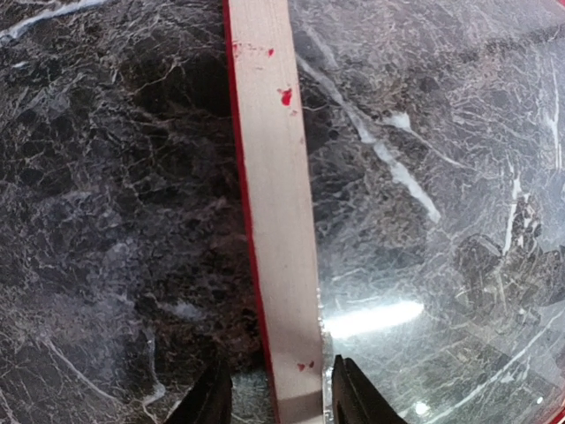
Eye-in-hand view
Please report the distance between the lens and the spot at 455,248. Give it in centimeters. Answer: 11.2
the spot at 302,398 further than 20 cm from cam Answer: No
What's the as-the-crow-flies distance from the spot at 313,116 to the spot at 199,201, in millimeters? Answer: 45
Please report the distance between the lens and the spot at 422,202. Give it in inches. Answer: 4.1
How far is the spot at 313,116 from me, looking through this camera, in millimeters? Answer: 92
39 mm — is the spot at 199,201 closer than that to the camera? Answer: No
